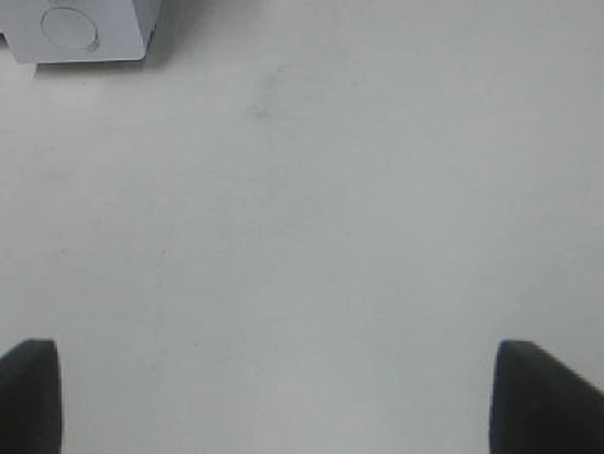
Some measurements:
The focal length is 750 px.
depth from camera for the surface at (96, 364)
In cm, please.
Roughly 39cm
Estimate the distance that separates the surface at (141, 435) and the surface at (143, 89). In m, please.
Roughly 0.25m
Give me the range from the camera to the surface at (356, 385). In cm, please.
Roughly 38cm
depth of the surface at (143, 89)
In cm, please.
Roughly 52cm
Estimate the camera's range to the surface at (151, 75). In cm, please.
Roughly 53cm
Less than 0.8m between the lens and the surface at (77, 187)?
Yes
